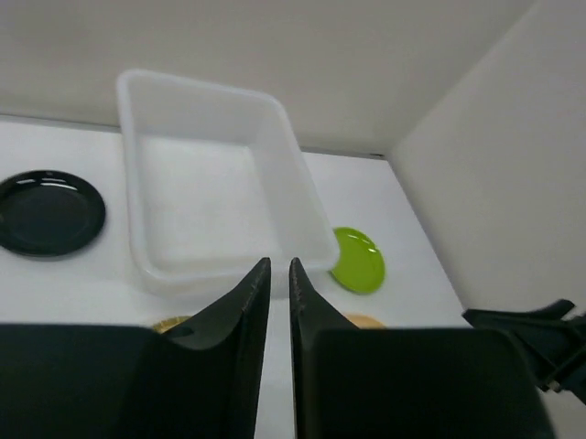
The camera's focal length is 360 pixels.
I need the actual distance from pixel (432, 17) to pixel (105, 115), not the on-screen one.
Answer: 64.2 centimeters.
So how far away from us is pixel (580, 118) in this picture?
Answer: 66.6 centimeters.
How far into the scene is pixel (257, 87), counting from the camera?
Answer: 70.7 centimeters.
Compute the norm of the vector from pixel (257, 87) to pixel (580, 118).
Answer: 61.4 centimeters.
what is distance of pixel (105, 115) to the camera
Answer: 65.6 centimeters.
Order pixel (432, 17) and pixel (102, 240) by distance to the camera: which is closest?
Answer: Pixel (102, 240).
